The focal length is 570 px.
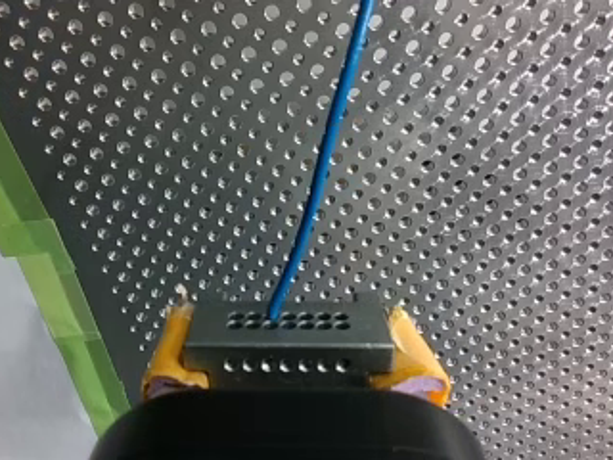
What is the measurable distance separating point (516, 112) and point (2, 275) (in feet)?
1.30

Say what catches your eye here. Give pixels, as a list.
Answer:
- black connector [292,330]
- blue cable [320,163]

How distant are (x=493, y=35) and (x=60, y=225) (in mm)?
323

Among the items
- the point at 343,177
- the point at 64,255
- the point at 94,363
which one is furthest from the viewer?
the point at 94,363

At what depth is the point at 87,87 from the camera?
37.3 cm

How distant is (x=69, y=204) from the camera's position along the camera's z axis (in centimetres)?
41.3

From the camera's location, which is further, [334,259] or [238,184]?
[334,259]

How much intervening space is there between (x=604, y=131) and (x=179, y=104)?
0.28 m

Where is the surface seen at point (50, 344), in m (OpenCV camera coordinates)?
(-0.217, 0.097, 0.479)

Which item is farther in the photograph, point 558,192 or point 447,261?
point 447,261

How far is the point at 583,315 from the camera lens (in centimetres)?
46.7

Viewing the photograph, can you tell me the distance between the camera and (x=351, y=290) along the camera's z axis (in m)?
0.45

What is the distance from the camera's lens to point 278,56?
14.38 inches

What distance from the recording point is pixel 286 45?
362 mm

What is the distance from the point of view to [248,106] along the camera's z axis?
384mm

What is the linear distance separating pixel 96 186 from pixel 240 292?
13.4 centimetres

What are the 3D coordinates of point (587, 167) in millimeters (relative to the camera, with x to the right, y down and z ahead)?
(191, -42, 406)

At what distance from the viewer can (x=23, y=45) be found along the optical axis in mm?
359
